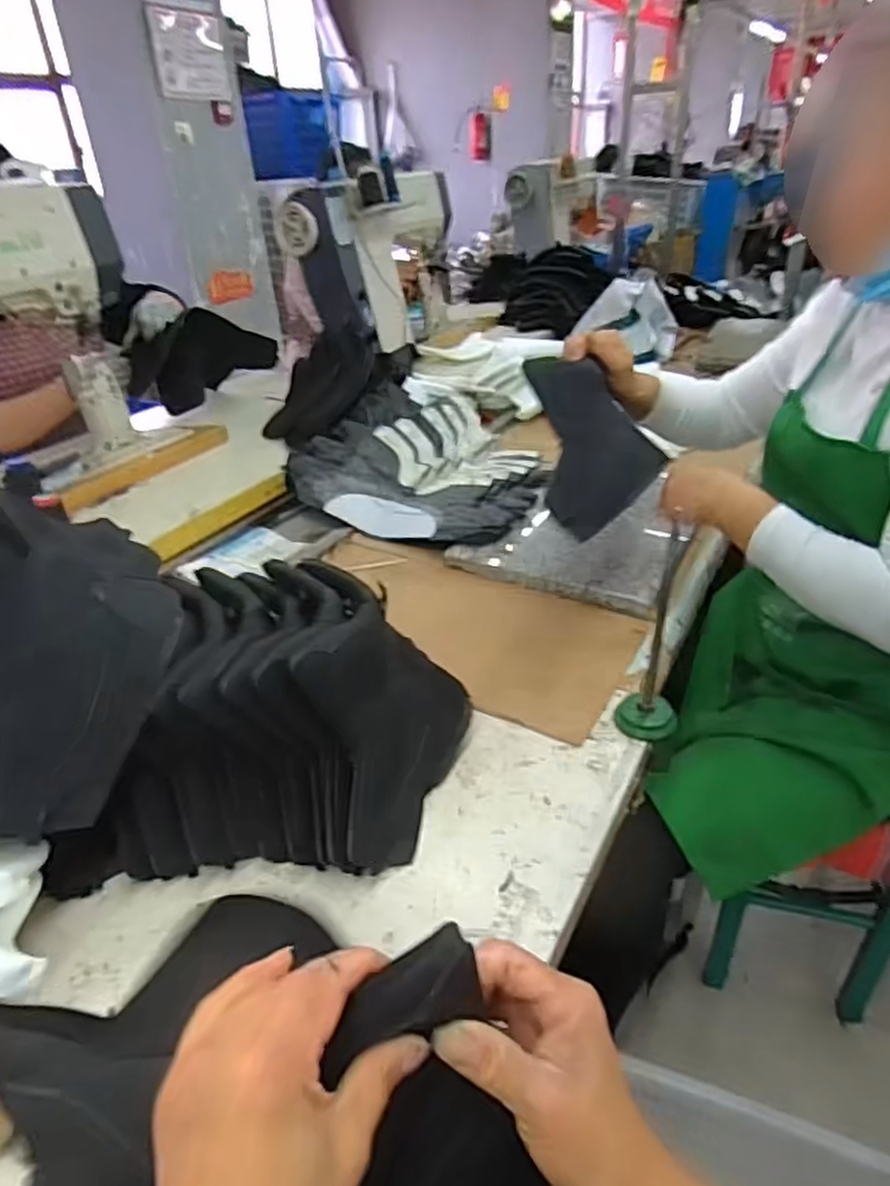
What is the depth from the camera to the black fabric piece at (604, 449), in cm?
78.8
